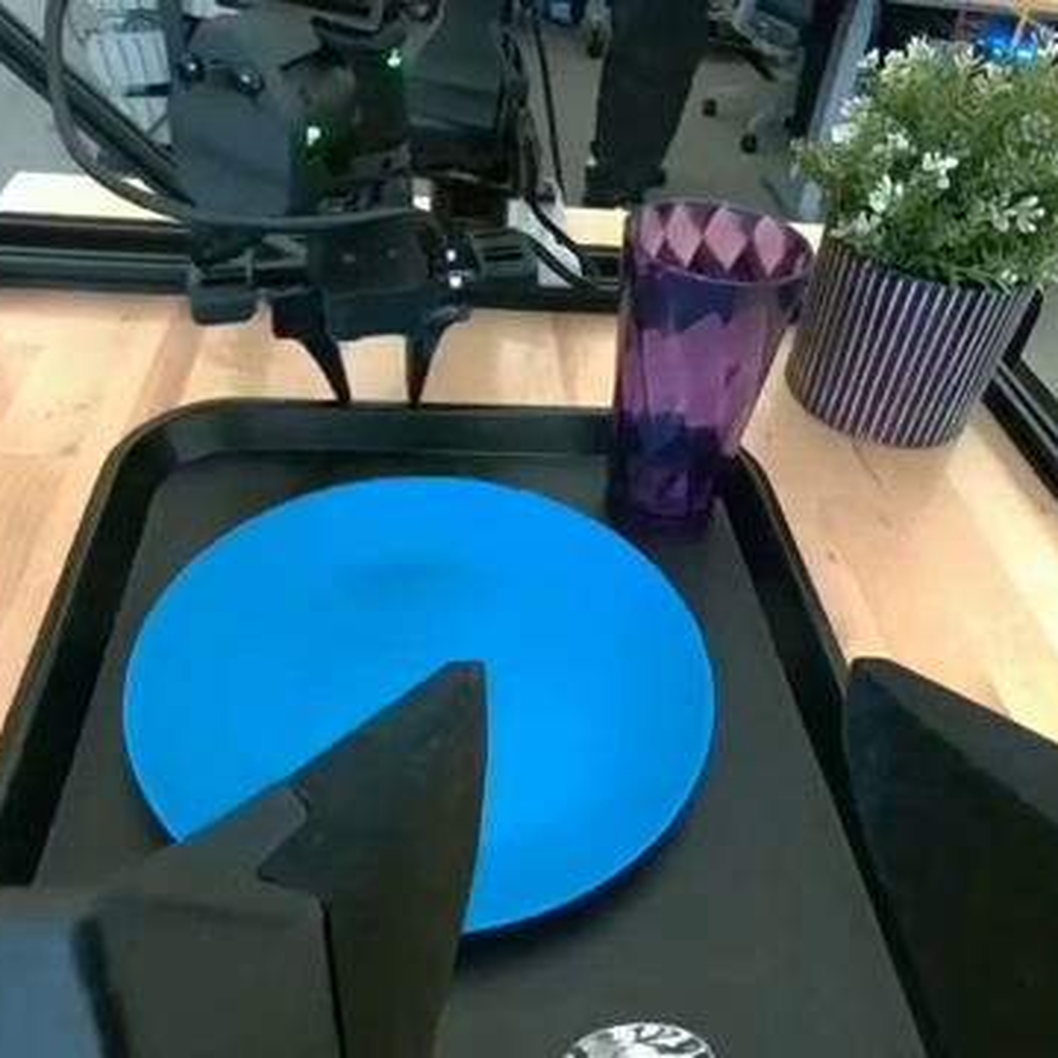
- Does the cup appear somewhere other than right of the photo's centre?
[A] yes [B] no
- B
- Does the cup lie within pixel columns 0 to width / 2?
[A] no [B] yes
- A
